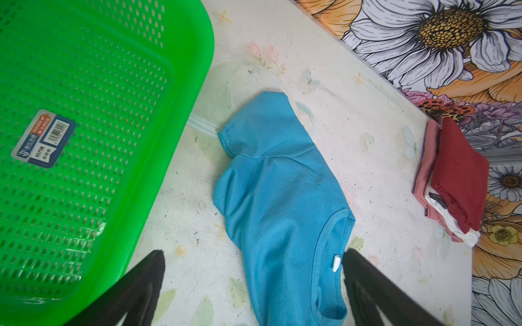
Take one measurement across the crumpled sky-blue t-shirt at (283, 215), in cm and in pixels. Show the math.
Real span: about 20.9 cm
Edges: (228, 236), (343, 193)
Apparent span = sqrt((343 - 228)^2 + (236 - 193)^2) = 123 px
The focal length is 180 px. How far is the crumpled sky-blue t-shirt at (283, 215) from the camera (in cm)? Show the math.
Distance = focal length * real span / apparent span = 180 * 20.9 / 123 = 30.6 cm
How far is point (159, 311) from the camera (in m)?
0.232
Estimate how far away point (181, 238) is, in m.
0.250
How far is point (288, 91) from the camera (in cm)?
34.8
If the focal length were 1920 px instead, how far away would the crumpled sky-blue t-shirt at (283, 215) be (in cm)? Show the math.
Distance = focal length * real span / apparent span = 1920 * 20.9 / 123 = 326.2 cm
